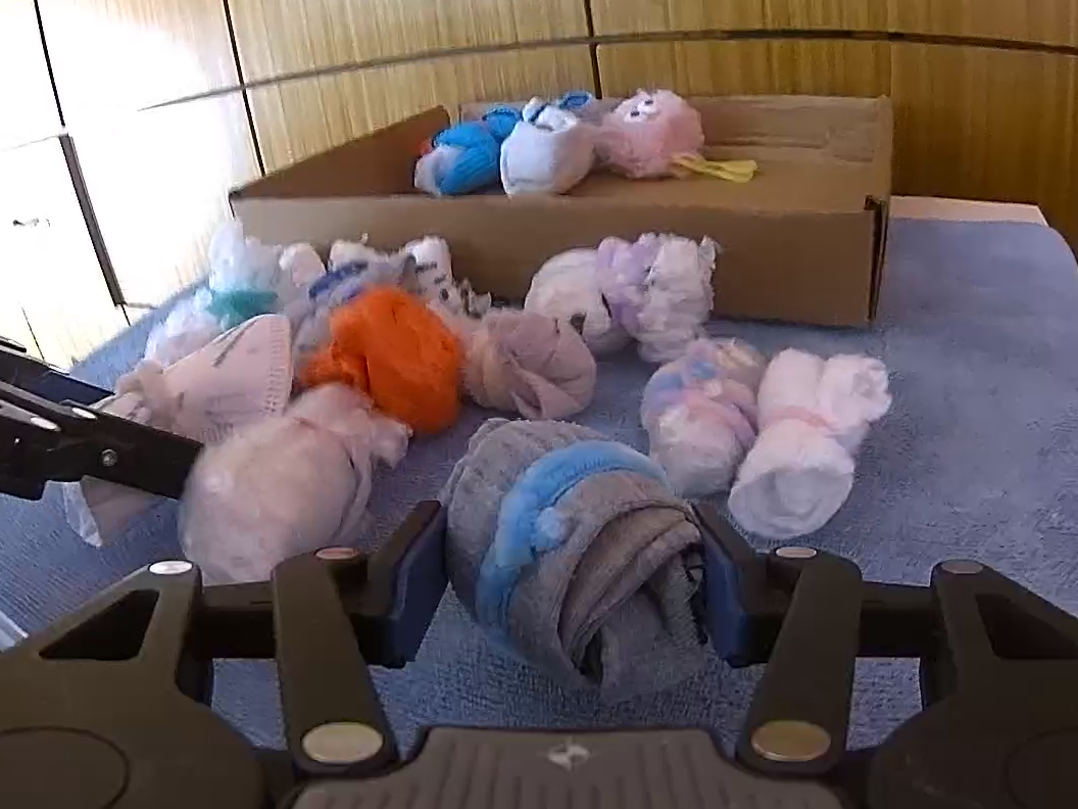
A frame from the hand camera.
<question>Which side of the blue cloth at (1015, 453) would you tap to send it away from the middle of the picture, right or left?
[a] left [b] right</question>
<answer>[a]</answer>
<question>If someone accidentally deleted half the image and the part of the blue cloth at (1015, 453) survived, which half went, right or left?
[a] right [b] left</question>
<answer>[b]</answer>
